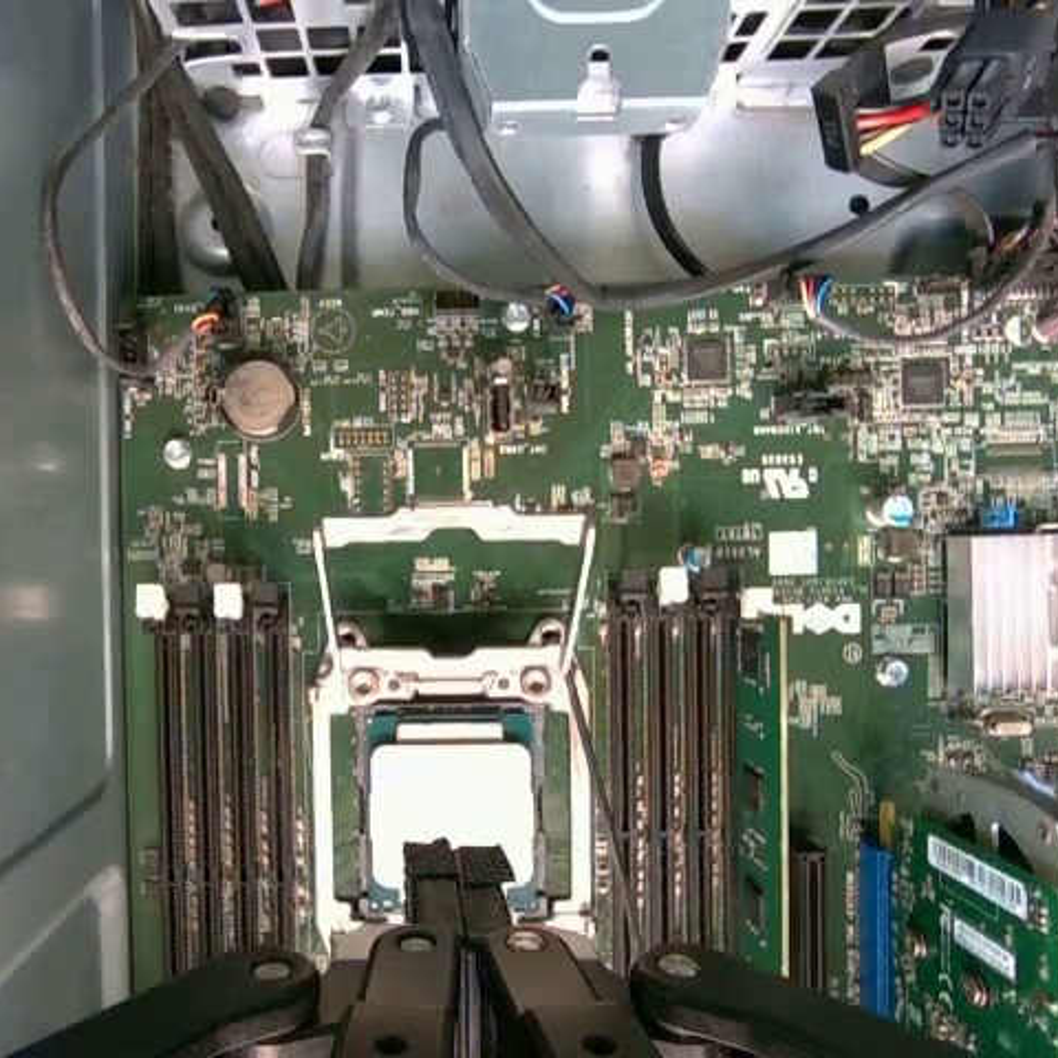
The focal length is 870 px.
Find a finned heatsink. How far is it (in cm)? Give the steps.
Pixel: (1026, 629)
Edge pixels: (1026, 536), (1026, 693)
Span in pixels = 693 - 536 = 157 px
Physical span ~ 4.1 cm
Distance from the camera = focal length * physical span / span in pixels = 870 * 4.1 / 157 = 22.7 cm
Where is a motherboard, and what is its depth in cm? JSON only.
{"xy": [448, 534], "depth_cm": 24.2}
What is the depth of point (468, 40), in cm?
15.8
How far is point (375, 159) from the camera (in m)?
0.26
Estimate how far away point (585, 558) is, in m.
0.23
